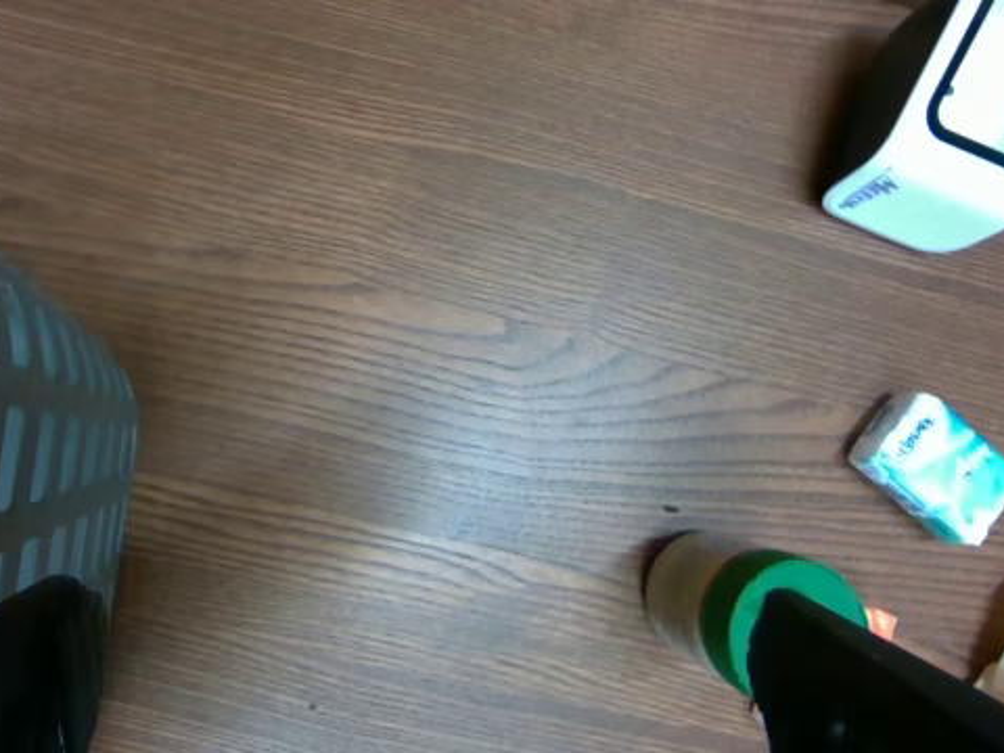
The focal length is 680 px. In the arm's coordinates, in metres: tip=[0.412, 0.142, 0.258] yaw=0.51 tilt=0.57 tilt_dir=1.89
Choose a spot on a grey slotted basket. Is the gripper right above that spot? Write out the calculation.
Grey slotted basket: at (51, 523)
Spot straight below the gripper: (360, 494)
Offset right in the image ≈ -0.098 m
Offset up in the image ≈ 0.000 m
Image right, in the arm's axes = (cos(yaw), sin(yaw)) = (cos(0.51), sin(0.51)) = (0.873, 0.488)
Image up, in the arm's axes = (-sin(yaw), cos(yaw)) = (-0.488, 0.873)
Move = offset right × image right + offset up × image up = -0.098 × (0.873, 0.488) + 0.000 × (-0.488, 0.873) = (-0.086, -0.048) m
Target = tip + move = (0.412, 0.142) + (-0.086, -0.048) = (0.326, 0.094) m
Distance to move = √((-0.086)² + (-0.048)²) = 0.098 m
Lined up (within 0.02 m)? 0.098 ≥ 0.02, so no
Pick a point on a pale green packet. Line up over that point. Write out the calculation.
Pale green packet: at (919, 450)
Spot straight below the gripper: (360, 494)
Offset right in the image ≈ 0.300 m
Offset up in the image ≈ 0.025 m
Image right, in the arm's axes = (cos(yaw), sin(yaw)) = (cos(0.51), sin(0.51)) = (0.873, 0.488)
Image up, in the arm's axes = (-sin(yaw), cos(yaw)) = (-0.488, 0.873)
Move = offset right × image right + offset up × image up = 0.300 × (0.873, 0.488) + 0.025 × (-0.488, 0.873) = (0.250, 0.168) m
Target = tip + move = (0.412, 0.142) + (0.250, 0.168) = (0.662, 0.310) m
Distance to move = √(0.250² + 0.168²) = 0.301 m
Lined up to begin with (within 0.02 m)? 0.301 ≥ 0.02, so no
